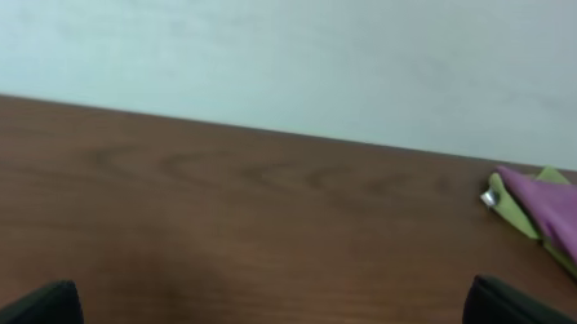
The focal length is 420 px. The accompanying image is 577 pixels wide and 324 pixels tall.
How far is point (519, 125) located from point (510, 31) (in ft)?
0.708

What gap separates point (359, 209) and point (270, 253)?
0.550ft

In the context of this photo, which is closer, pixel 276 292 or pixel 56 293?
pixel 56 293

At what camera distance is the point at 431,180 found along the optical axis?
0.720 m

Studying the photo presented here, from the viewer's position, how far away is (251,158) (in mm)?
602

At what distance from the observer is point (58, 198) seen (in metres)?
0.442

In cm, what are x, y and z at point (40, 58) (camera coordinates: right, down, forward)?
(-32.8, -13.7, 53.1)

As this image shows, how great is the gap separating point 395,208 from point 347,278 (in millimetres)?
170

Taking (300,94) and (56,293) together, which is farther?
(300,94)

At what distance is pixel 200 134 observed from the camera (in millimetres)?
601

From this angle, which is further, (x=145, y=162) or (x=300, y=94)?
(x=300, y=94)

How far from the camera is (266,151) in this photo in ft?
2.048

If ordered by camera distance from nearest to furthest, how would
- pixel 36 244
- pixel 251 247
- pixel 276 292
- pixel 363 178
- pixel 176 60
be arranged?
1. pixel 36 244
2. pixel 276 292
3. pixel 251 247
4. pixel 176 60
5. pixel 363 178

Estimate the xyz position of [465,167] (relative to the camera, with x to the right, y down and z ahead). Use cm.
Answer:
(32.6, 0.9, 79.2)

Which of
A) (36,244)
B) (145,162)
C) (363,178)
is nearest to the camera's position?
(36,244)

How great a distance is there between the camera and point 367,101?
0.706m

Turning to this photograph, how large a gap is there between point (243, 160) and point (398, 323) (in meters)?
0.284

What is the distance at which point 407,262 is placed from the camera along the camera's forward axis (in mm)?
553

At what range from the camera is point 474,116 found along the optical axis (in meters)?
0.788

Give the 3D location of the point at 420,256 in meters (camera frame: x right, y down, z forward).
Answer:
(0.174, 0.125, 0.570)

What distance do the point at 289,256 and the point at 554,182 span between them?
53.4cm

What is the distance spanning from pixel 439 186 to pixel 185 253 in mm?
453

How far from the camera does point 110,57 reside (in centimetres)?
55.5
